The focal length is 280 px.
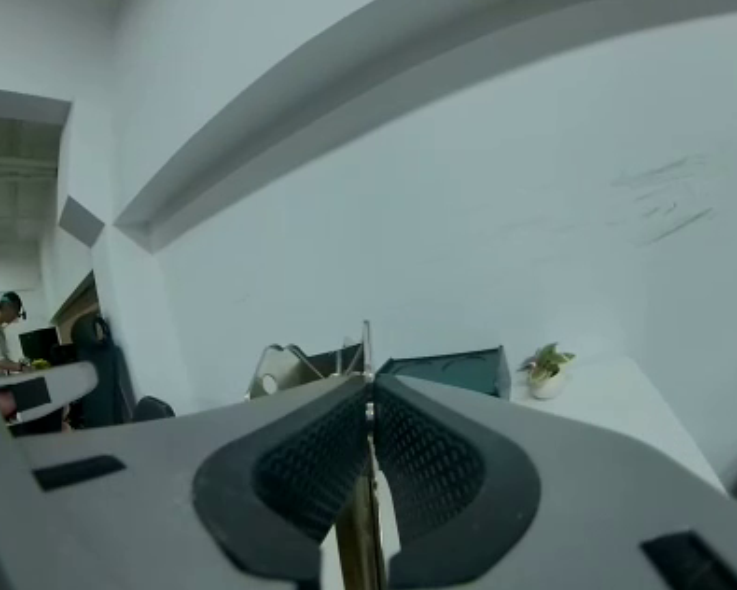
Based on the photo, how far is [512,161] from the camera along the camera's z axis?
17.15 inches

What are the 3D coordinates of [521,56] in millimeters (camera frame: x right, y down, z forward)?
(294, -431, 366)

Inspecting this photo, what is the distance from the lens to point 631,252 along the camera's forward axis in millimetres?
384

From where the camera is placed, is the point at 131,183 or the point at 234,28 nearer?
the point at 234,28

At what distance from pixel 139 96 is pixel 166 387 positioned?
3.969 ft

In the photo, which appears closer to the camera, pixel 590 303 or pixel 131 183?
pixel 590 303

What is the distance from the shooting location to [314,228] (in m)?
0.66

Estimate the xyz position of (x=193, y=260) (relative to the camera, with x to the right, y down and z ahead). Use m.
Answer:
(-0.649, -0.107, 0.940)

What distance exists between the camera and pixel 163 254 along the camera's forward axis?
105.4 centimetres

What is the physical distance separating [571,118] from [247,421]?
23.45 inches

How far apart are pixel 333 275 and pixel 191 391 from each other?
1004 millimetres

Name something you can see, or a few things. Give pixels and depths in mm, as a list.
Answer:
- container (444, 372): 515 mm

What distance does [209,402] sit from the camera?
109.6 centimetres

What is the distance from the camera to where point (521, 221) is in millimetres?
457

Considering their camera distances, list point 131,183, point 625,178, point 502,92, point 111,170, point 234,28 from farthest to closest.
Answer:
point 111,170 > point 131,183 > point 234,28 > point 502,92 > point 625,178

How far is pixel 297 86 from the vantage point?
0.52 meters

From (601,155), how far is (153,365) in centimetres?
161.5

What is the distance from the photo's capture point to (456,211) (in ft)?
1.66
